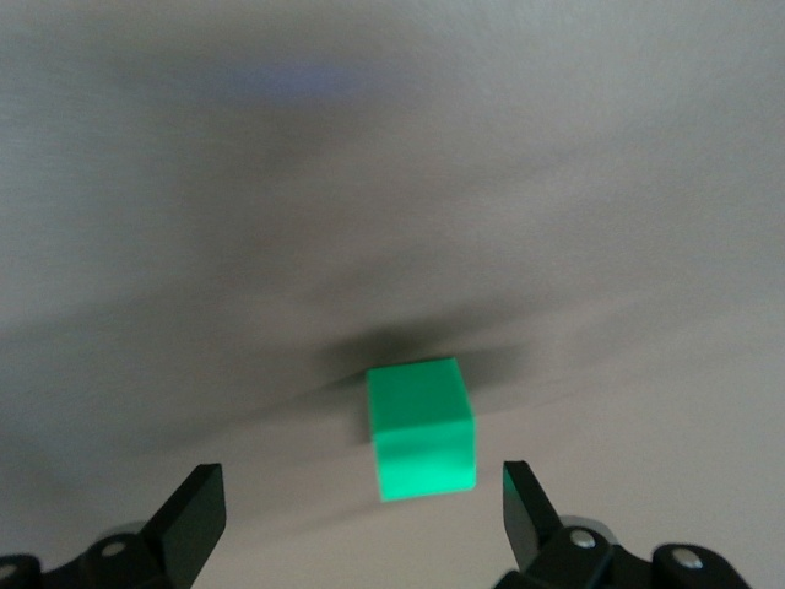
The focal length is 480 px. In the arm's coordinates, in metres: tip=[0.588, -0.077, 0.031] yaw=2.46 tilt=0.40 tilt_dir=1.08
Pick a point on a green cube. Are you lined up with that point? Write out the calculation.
Green cube: at (422, 427)
Going straight down, the gripper lands at: (360, 388)
Offset right in the picture ≈ 0.021 m
Offset up in the picture ≈ 0.014 m (measured parallel to the ground, though from here the point appears below the landing spot)
Picture right, in the arm's axes = (cos(yaw), sin(yaw)) = (cos(2.46), sin(2.46)) = (-0.777, 0.630)
Picture up, in the arm's axes = (-sin(yaw), cos(yaw)) = (-0.630, -0.777)
Move = offset right × picture right + offset up × picture up = 0.021 × (-0.777, 0.630) + 0.014 × (-0.630, -0.777) = (-0.025, 0.002) m
Goal = tip + move = (0.588, -0.077) + (-0.025, 0.002) = (0.563, -0.075) m
Length of the move = √((-0.025)² + 0.002²) = 0.025 m
Lined up (within 0.02 m)? 0.025 ≥ 0.02, so no
